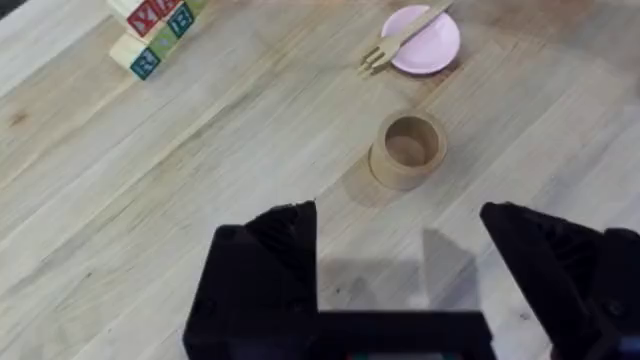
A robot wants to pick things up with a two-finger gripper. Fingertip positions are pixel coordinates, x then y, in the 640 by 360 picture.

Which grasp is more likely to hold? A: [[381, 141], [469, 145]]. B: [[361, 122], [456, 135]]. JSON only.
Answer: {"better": "B", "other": "finger_hits_object"}

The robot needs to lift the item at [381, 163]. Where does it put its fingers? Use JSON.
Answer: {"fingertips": [[365, 133], [446, 174]]}

